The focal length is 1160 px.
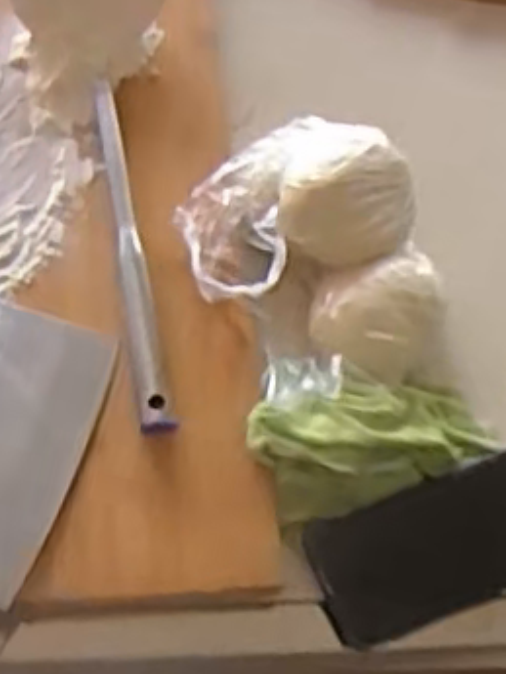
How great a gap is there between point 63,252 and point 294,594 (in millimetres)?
270

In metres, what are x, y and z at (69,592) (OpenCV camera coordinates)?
(-0.107, 0.150, 0.664)

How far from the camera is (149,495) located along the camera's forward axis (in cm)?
69.3

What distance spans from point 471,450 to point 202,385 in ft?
0.568

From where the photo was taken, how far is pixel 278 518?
27.33 inches

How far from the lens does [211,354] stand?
2.456 ft

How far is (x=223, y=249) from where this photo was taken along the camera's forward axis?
0.769 m

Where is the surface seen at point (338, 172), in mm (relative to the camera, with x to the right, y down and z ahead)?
(52, -102, 765)

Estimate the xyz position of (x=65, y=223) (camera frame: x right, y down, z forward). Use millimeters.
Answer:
(-126, -75, 783)

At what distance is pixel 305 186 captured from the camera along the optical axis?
75.9 centimetres

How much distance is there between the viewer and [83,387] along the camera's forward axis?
712 millimetres

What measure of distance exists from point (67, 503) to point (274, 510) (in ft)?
0.407

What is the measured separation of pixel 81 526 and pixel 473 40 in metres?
0.484

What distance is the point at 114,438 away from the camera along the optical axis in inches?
27.57

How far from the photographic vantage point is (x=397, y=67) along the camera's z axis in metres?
0.909

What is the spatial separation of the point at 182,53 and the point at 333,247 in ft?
0.620

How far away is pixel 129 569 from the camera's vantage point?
671mm
